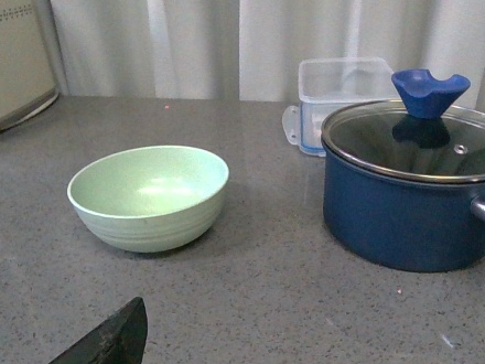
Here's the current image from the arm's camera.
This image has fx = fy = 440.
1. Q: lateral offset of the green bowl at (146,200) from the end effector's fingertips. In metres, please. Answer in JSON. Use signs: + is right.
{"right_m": -0.143}
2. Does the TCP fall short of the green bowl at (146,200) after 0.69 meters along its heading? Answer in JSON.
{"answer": false}
